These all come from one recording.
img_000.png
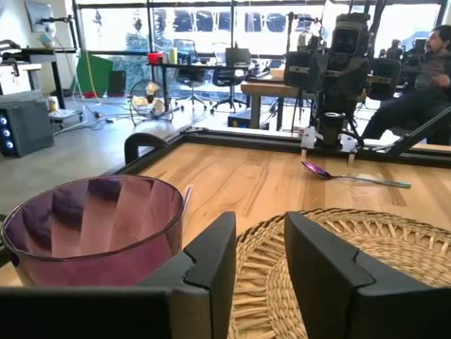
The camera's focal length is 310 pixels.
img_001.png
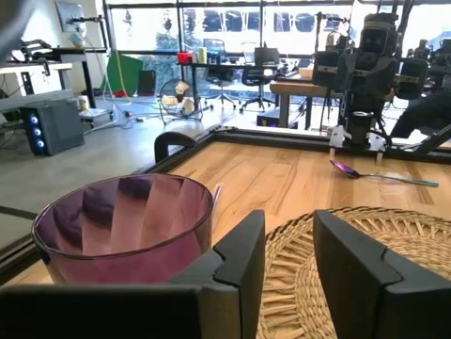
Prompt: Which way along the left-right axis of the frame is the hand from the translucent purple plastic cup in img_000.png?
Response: Right.

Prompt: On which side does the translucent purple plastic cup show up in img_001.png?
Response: Left.

